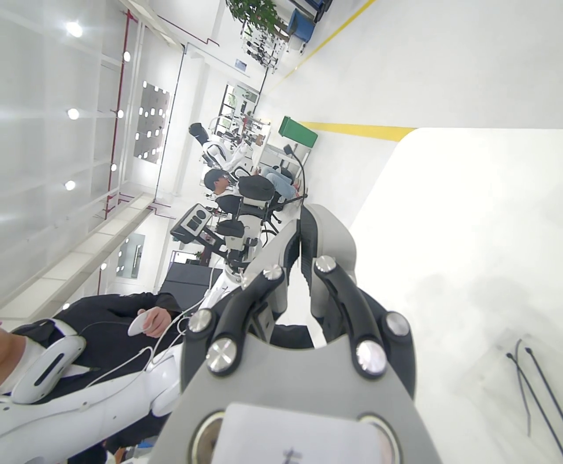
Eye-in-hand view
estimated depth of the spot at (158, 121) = 237.3 inches
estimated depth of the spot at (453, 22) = 48.6 inches
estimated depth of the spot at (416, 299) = 13.0 inches
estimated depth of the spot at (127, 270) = 227.7 inches
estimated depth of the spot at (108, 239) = 201.5 inches
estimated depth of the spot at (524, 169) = 10.3 inches
